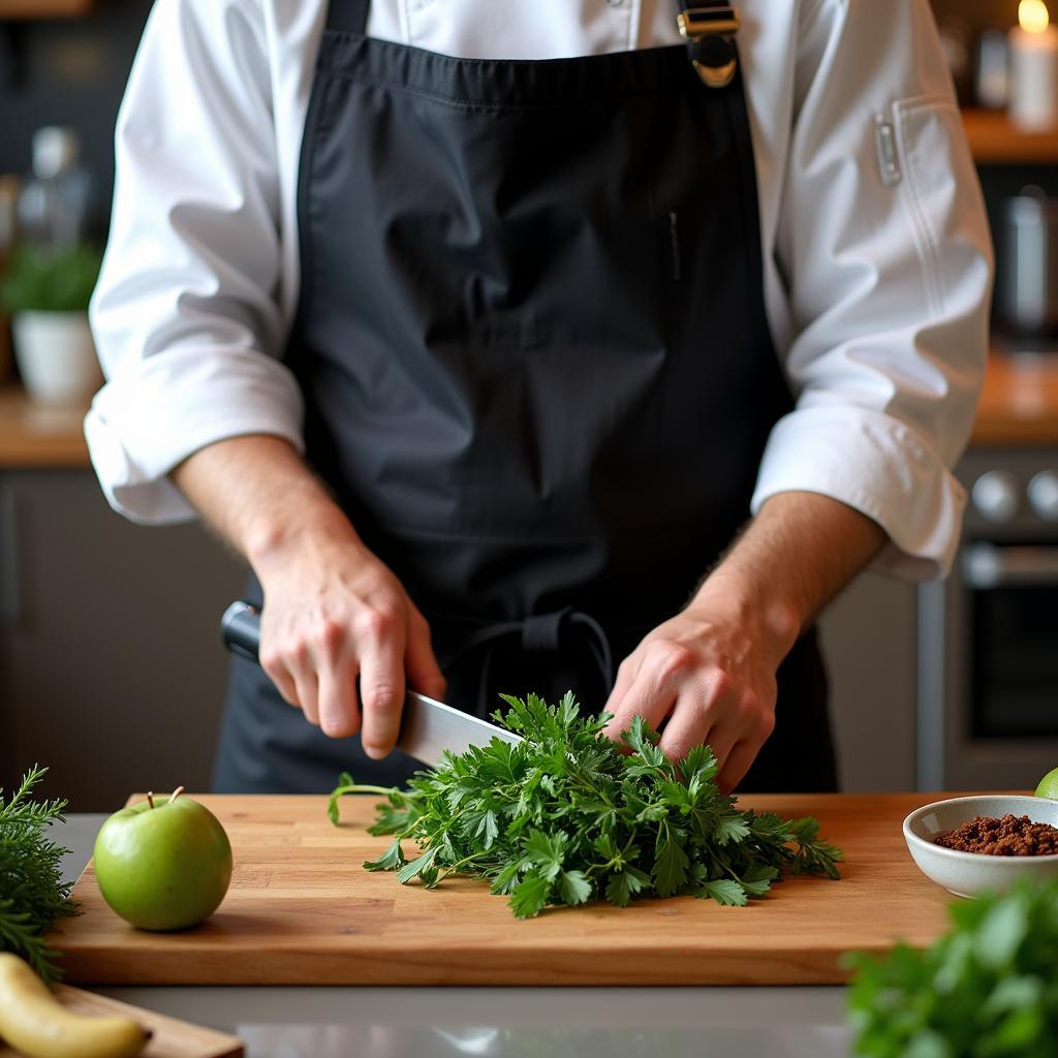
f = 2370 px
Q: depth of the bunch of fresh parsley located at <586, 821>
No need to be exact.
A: 1.3 meters
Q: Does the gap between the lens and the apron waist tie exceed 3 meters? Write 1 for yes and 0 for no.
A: 0
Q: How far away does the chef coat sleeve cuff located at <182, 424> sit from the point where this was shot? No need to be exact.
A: 1.5 meters
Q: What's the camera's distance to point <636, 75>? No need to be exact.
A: 1.5 meters
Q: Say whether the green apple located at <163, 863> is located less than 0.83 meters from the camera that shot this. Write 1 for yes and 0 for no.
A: 0
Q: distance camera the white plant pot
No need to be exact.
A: 2.5 meters
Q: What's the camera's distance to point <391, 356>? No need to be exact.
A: 1.5 meters
